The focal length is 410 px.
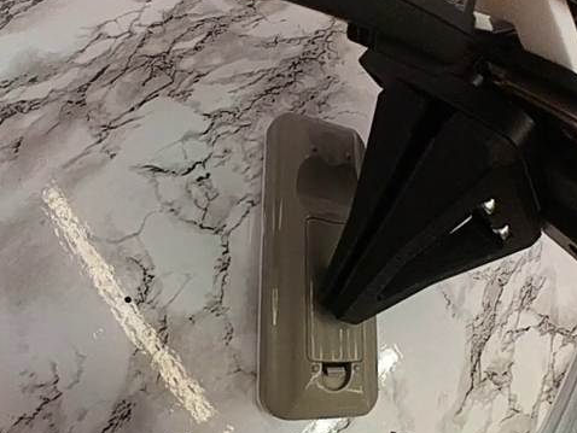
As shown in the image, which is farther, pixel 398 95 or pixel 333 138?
pixel 333 138

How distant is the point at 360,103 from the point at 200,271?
0.445ft

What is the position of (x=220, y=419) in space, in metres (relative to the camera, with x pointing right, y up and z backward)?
(-0.026, -0.077, -0.140)

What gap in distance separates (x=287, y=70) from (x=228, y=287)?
125 mm

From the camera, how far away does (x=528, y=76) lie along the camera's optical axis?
0.312 feet

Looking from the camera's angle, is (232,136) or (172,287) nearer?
(172,287)

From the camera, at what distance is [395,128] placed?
0.397 feet

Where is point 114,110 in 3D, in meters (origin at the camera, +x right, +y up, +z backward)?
(-0.079, 0.049, -0.171)

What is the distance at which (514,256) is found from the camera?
23.5cm

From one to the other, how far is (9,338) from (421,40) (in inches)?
6.24

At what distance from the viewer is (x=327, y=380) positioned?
0.14 meters

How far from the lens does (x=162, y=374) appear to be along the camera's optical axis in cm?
13.9

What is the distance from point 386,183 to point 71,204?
4.74 inches

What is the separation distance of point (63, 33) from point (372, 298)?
19.4 centimetres

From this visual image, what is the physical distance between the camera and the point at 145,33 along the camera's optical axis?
192 millimetres

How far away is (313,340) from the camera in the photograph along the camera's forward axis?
0.14 m

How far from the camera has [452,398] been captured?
18.1 centimetres

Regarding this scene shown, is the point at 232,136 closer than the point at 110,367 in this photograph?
No

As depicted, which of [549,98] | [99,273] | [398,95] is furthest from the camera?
[99,273]

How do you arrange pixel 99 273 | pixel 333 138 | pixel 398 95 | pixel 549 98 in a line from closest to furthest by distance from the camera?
pixel 549 98 → pixel 398 95 → pixel 99 273 → pixel 333 138

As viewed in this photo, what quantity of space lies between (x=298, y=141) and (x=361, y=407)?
0.11 meters

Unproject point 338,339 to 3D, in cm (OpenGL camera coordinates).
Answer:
(1.9, -4.5, -14.5)

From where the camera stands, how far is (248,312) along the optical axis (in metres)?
0.16
